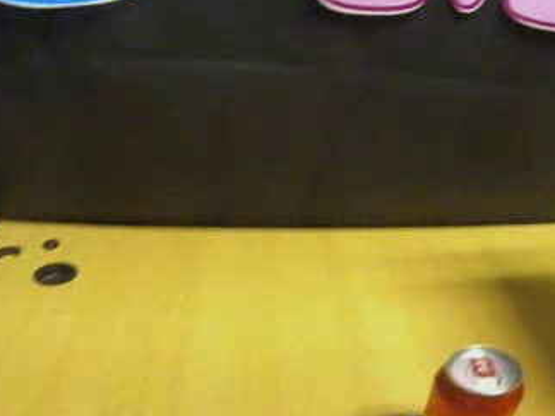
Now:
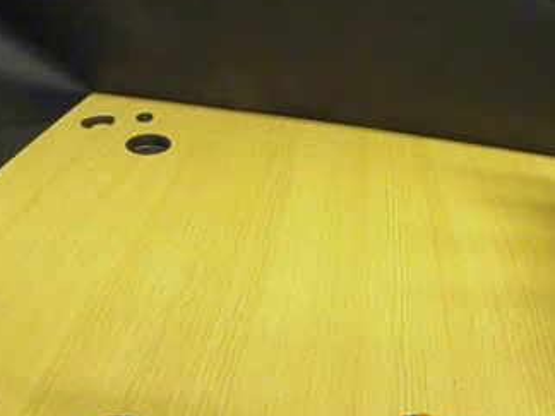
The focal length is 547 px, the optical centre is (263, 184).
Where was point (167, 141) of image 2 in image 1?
[74, 268]
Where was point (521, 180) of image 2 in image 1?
[432, 259]
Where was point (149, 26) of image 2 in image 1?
[38, 150]
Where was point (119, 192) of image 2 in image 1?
[36, 317]
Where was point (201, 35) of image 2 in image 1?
[89, 154]
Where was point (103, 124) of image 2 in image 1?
[10, 255]
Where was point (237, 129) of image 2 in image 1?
[141, 246]
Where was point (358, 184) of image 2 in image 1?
[266, 288]
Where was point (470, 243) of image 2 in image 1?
[385, 336]
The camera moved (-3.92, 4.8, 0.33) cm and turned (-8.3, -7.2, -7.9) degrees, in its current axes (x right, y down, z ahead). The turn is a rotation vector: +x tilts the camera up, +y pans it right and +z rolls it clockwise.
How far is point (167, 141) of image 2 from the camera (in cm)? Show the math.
Same point in image 1: (74, 268)
Lens distortion: too large to triangulate
Depth by eye ≈ 64.8 cm
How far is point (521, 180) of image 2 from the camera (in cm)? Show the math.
Same point in image 1: (432, 259)
Lens distortion: too large to triangulate
Depth by eye ≈ 63.6 cm
